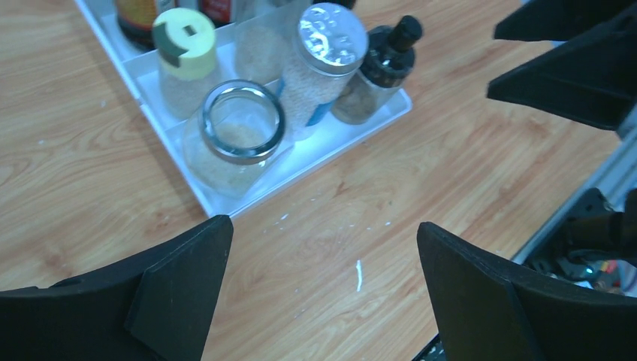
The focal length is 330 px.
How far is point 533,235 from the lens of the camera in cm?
45.6

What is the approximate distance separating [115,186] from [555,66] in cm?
37.5

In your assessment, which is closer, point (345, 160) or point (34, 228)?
point (34, 228)

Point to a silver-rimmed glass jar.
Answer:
[236, 135]

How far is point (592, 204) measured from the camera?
1.629 ft

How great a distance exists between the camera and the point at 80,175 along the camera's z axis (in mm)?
308

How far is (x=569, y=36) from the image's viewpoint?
0.855ft

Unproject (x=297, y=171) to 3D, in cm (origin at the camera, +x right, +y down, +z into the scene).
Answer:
(-3.0, -1.4, 36.9)

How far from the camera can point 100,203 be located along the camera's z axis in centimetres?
30.7

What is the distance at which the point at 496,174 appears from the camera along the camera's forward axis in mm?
463

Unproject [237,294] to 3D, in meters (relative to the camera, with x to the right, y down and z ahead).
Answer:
(-0.087, 0.110, 0.323)

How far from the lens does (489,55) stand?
52.2cm

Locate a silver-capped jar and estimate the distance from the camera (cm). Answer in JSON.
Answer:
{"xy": [323, 53], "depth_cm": 24.0}

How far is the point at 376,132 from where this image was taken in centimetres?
40.7

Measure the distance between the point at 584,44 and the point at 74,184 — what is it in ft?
1.357

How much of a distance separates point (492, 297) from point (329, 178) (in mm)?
308

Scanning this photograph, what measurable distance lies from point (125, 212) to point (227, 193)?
4.32 inches

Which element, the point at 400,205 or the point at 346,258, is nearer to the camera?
the point at 346,258

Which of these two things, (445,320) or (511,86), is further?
(511,86)
